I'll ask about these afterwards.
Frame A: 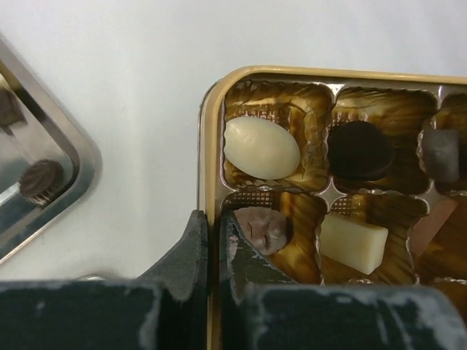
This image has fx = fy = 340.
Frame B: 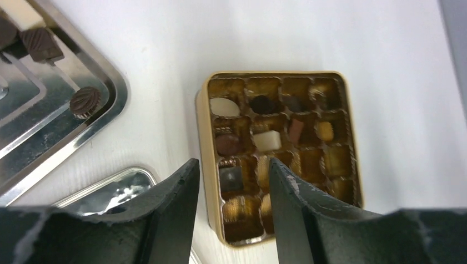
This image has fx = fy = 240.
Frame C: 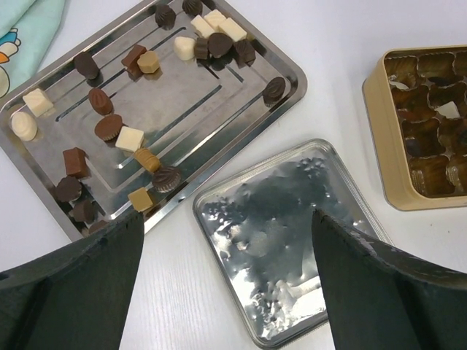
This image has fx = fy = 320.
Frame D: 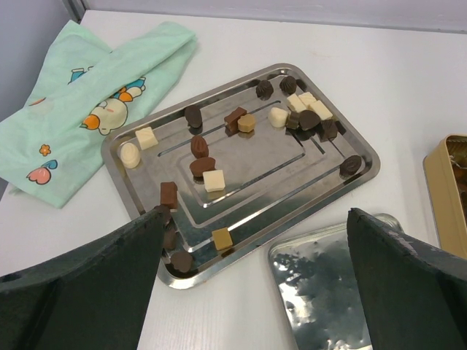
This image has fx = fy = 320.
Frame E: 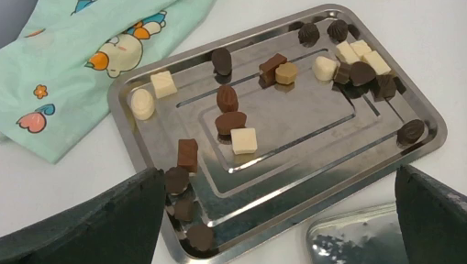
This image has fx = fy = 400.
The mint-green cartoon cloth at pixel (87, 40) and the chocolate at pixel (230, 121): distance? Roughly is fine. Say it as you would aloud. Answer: Twenty centimetres
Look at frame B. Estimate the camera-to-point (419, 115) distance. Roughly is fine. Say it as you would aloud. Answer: Forty-one centimetres
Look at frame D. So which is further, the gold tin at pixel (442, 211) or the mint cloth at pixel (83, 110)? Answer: The mint cloth
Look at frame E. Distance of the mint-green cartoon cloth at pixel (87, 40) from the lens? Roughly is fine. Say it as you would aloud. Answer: Forty-nine centimetres
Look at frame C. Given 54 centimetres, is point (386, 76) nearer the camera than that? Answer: Yes
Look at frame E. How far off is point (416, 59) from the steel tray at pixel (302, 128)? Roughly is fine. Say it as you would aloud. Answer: Twenty centimetres
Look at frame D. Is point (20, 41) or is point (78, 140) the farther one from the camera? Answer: Point (20, 41)
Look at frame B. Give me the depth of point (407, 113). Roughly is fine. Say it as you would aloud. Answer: Forty centimetres
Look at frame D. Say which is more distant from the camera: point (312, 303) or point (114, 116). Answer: Point (114, 116)
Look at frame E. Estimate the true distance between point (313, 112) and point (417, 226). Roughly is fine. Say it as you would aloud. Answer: Thirty-six centimetres
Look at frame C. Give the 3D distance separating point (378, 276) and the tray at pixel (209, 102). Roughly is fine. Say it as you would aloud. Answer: Thirty-five centimetres
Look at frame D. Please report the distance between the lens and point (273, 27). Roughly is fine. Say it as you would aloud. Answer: Sixty-one centimetres
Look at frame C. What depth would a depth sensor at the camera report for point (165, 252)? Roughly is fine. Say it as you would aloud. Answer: Thirty-six centimetres
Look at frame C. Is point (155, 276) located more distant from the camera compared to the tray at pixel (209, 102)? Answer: No
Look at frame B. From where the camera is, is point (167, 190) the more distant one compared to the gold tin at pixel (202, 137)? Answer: No
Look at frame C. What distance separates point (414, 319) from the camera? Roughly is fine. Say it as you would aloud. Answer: Seven centimetres
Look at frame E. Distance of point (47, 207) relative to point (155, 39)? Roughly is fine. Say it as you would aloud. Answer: Twenty-three centimetres
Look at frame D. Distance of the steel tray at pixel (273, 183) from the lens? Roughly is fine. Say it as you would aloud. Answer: Forty-four centimetres
